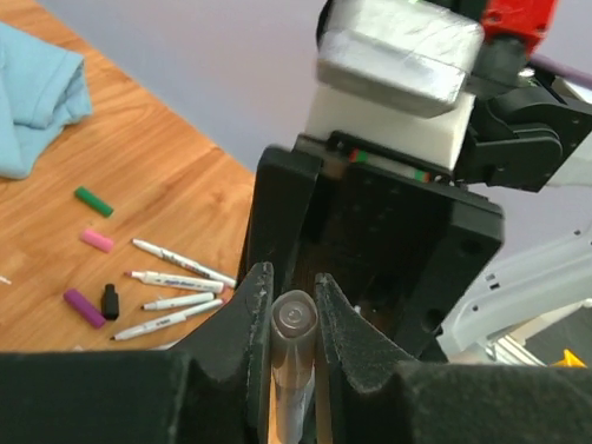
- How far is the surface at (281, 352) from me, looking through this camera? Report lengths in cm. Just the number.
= 11.6
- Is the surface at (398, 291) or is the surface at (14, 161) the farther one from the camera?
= surface at (14, 161)
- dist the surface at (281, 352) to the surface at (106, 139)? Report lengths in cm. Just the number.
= 52.3
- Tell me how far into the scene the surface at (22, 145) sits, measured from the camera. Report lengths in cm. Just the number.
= 46.9
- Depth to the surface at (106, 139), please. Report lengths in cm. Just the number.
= 56.7
